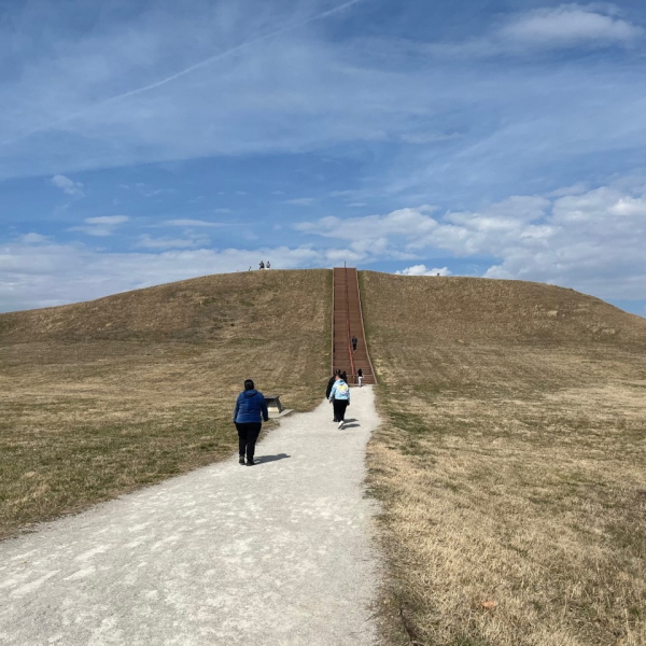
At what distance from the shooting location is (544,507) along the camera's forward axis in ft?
34.9

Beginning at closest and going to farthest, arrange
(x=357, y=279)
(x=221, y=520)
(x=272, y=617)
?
1. (x=272, y=617)
2. (x=221, y=520)
3. (x=357, y=279)

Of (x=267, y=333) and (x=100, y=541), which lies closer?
(x=100, y=541)

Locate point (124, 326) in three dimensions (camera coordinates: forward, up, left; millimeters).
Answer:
(62500, -485, 25574)

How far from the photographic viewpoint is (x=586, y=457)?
53.5 feet

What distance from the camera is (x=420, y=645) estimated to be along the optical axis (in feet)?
16.8

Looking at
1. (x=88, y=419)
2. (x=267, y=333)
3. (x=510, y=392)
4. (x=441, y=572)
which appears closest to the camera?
(x=441, y=572)

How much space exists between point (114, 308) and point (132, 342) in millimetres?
15275

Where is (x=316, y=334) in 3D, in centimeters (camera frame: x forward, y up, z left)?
(5766, -134, 83)

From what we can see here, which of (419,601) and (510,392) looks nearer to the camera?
(419,601)

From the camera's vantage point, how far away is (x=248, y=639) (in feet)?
16.8

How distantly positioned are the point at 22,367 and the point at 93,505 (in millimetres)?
41675

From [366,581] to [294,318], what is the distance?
5854cm

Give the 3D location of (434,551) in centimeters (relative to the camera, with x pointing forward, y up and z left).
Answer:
(741, -349, -170)

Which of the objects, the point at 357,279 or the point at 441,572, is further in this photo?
the point at 357,279

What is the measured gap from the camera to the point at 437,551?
7.42 metres

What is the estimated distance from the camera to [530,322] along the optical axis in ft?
210

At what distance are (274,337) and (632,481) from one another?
155 feet

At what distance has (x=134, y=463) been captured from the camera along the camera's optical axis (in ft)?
42.3

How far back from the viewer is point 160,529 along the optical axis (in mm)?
8273

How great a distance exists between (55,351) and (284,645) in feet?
180

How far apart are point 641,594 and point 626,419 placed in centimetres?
1972

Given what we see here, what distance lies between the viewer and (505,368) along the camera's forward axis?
43.2m
